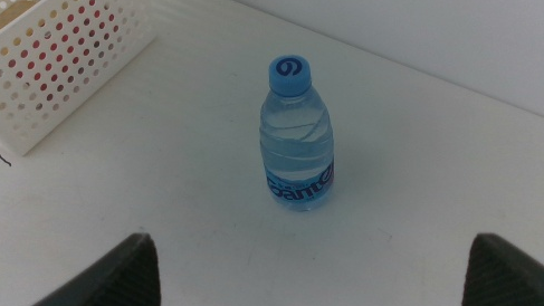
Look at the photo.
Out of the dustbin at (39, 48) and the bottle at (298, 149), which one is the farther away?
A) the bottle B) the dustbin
B)

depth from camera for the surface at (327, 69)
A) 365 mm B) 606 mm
B)

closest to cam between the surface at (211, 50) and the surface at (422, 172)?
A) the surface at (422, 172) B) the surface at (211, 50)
A)

